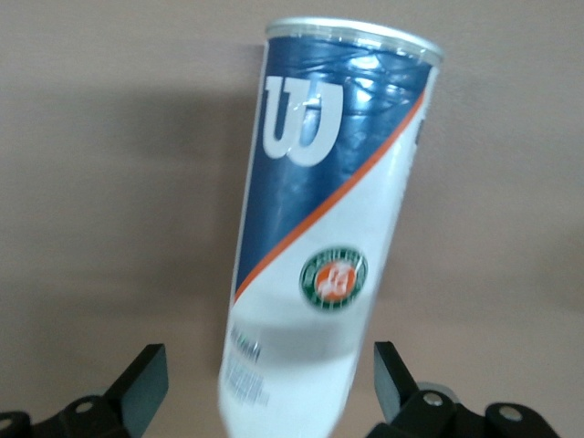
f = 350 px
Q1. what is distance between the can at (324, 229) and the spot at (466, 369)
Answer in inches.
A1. It's about 7.3 in.

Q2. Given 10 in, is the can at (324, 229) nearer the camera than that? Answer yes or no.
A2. yes

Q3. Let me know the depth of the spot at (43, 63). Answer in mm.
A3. Around 190 mm.

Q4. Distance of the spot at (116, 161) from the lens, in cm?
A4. It's roughly 20.6 cm from the lens.

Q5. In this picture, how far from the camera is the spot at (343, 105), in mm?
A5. It's about 124 mm away.

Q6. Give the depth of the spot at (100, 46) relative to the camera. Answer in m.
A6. That's 0.187 m.

